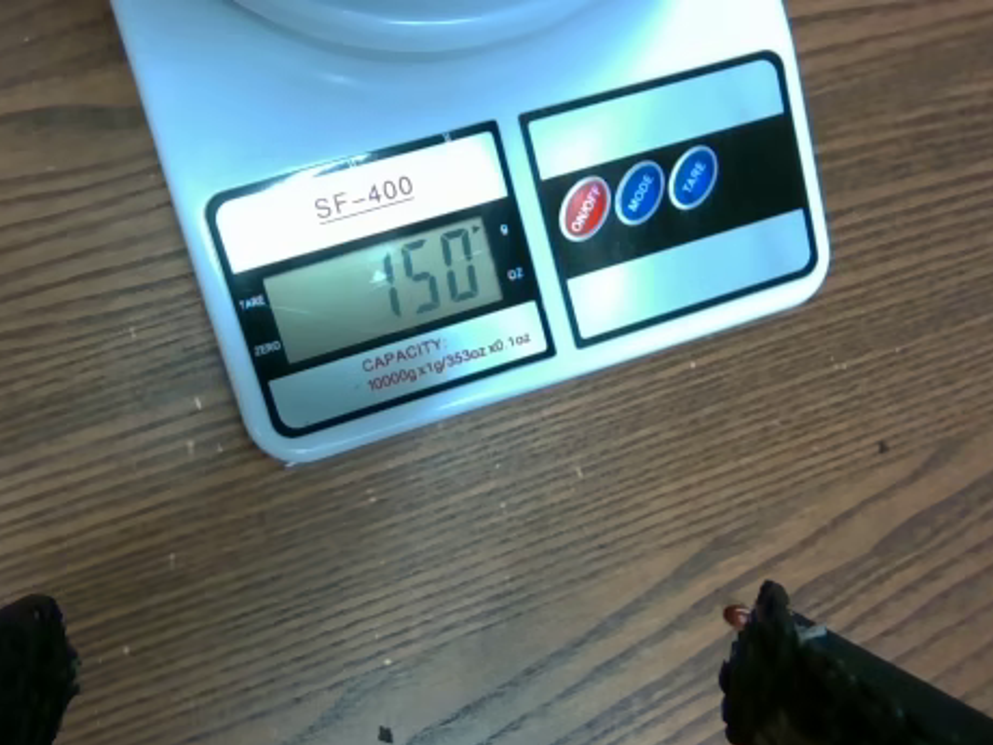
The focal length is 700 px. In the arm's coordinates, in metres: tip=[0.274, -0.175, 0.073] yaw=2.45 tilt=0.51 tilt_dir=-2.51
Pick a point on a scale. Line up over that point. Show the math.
Scale: pixel (495, 186)
Spot straight below the gripper: (367, 536)
Error right in the picture ≈ 0.027 m
Error up in the picture ≈ 0.082 m
Picture right, in the arm's axes = (cos(yaw), sin(yaw)) = (cos(2.45), sin(2.45)) = (-0.770, 0.638)
Picture up, in the arm's axes = (-sin(yaw), cos(yaw)) = (-0.638, -0.770)
Move = error right * picture right + error up * picture up = 0.027 * (-0.770, 0.638) + 0.082 * (-0.638, -0.770) = (-0.073, -0.046) m
Target = tip + move = (0.274, -0.175) + (-0.073, -0.046) = (0.201, -0.221) m
Length of the move = sqrt((-0.073)^2 + (-0.046)^2) = 0.086 m
Lined up before the move (within 0.02 m)? 0.086 >= 0.02, so no
